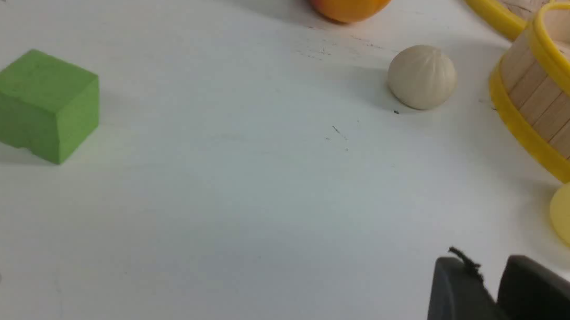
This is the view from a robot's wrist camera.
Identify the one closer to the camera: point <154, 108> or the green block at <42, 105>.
the green block at <42, 105>
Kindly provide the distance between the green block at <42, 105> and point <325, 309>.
around 15.6 cm
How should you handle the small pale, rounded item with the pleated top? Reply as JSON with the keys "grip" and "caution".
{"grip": "close gently around its sides", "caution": "avoid squeezing hard, as it may be soft"}
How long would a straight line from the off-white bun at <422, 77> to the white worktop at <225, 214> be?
around 18.4 cm
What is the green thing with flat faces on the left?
A green block
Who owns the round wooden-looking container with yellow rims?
Can't tell from the photo
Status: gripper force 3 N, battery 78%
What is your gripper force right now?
3 N
